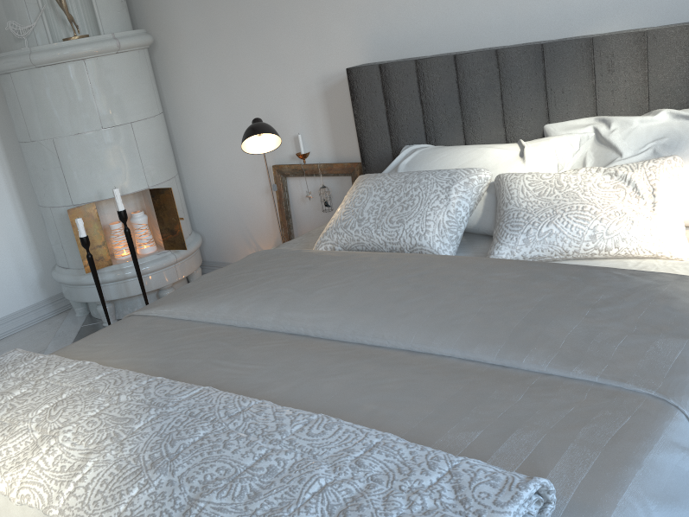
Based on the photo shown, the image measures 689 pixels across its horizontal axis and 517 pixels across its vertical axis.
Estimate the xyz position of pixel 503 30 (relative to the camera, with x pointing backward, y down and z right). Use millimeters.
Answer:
(-2810, -823, 576)

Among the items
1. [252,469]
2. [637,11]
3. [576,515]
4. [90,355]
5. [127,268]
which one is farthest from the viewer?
[127,268]

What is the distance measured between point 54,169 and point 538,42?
7.33 ft

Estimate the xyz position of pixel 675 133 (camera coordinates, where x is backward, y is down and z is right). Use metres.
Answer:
(-2.22, -0.36, 0.95)

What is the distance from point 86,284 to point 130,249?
41 cm

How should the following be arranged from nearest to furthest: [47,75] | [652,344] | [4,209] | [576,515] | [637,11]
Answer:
[576,515] → [652,344] → [637,11] → [47,75] → [4,209]

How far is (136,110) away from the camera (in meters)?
3.63

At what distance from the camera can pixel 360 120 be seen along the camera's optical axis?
3.13 m

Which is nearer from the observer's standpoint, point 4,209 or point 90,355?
point 90,355

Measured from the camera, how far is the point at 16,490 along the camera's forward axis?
4.46ft

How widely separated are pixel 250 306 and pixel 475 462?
0.97 m

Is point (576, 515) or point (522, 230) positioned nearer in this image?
point (576, 515)

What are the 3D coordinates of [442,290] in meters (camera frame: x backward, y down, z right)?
(-1.78, 0.07, 0.23)

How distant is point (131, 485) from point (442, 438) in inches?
20.4

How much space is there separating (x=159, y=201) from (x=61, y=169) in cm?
46

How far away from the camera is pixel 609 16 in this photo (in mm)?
2572

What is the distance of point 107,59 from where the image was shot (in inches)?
138

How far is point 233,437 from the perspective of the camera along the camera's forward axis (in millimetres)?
1290

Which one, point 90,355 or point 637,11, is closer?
point 90,355

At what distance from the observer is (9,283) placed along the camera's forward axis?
3997 millimetres

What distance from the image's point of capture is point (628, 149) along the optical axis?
232cm

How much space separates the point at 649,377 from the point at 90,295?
2.97m

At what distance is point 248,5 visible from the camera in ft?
11.5
